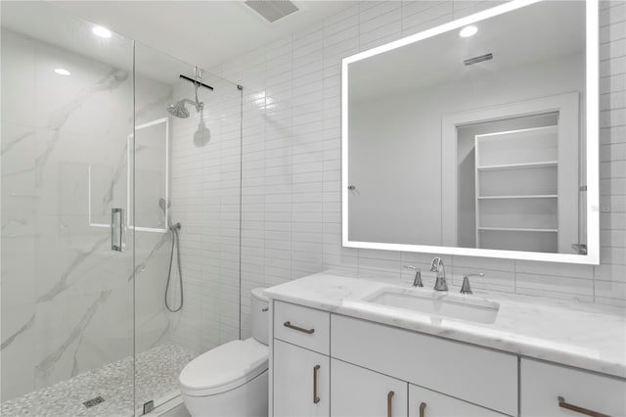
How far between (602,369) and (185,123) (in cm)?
232

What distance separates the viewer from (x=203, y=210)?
7.23 ft

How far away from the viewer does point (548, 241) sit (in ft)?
4.09

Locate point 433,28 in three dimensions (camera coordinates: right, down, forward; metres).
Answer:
(0.61, -0.90, 1.50)

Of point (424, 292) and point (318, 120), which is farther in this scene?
point (318, 120)

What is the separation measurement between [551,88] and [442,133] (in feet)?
1.45

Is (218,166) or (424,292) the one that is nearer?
(424,292)

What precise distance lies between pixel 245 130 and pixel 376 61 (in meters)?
1.10

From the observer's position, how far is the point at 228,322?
2.29m

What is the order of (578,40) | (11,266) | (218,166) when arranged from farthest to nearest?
(218,166) → (11,266) → (578,40)

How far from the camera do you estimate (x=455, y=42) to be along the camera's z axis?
1.45 meters

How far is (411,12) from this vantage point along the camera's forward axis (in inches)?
61.7

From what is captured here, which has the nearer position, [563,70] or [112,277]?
[563,70]

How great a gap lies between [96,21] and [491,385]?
9.19 ft

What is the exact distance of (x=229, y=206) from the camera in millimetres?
2285

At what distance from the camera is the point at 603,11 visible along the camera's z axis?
45.8 inches

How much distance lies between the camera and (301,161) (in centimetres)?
198

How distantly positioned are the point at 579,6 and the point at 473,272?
1165mm

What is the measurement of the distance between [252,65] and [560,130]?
197 centimetres

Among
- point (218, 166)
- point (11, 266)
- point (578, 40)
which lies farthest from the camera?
point (218, 166)

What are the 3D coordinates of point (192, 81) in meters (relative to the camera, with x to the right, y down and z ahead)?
(-0.84, -0.88, 2.07)

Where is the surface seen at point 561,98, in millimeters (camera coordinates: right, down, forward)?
(1014, -448, 1219)

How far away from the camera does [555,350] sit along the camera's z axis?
30.6 inches
